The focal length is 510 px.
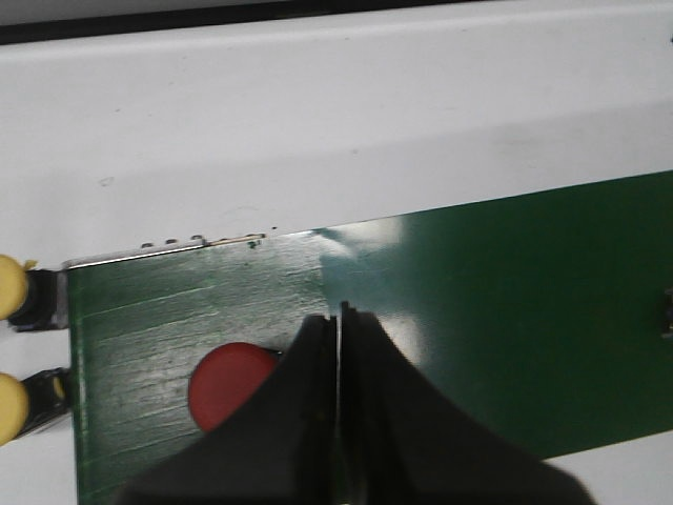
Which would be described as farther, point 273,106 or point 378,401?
point 273,106

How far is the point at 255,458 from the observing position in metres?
0.064

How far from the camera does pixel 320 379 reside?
0.289 feet

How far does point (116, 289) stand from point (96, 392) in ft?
0.177

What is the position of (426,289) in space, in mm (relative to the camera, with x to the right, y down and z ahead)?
(51, 35, 295)

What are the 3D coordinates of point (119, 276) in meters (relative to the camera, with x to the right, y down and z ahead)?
(-0.120, 0.026, 0.285)

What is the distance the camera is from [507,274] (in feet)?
0.985

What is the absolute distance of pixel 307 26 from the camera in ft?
1.338

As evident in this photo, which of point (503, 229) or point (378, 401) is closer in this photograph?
point (378, 401)

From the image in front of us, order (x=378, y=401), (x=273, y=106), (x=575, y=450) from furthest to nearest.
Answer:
(x=273, y=106) > (x=575, y=450) > (x=378, y=401)

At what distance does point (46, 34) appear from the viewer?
0.392m

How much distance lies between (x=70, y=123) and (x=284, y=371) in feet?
1.161

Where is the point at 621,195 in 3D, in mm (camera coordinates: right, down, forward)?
(173, -21, 316)

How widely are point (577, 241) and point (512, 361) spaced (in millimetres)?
82

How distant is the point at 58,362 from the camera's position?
33.6 centimetres

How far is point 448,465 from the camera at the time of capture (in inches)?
2.45

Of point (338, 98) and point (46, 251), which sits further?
point (338, 98)

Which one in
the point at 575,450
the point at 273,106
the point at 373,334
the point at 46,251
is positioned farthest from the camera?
the point at 273,106

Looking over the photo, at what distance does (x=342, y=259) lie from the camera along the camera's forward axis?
0.971 feet

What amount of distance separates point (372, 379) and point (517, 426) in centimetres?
23.0

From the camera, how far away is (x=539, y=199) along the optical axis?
0.311 metres

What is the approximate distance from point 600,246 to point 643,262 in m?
0.026

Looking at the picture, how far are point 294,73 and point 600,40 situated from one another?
0.250m
